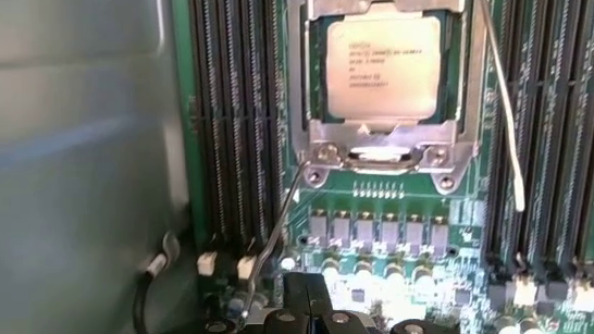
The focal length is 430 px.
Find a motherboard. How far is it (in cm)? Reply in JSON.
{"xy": [391, 229], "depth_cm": 18.4}
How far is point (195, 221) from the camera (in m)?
0.22
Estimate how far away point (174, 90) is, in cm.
19.8
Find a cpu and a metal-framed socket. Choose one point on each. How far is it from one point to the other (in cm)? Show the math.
Cpu: at (381, 64), depth ≈ 16.6 cm
Metal-framed socket: at (305, 64), depth ≈ 17.7 cm
Gap in the image plane ≈ 2.9 cm
Depth gap = 17.7 − 16.6 = 1.1 cm
Distance = √(gap in the image plane² + depth gap²) = √(2.9² + 1.1²) = 3.1 cm
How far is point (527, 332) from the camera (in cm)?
17.9
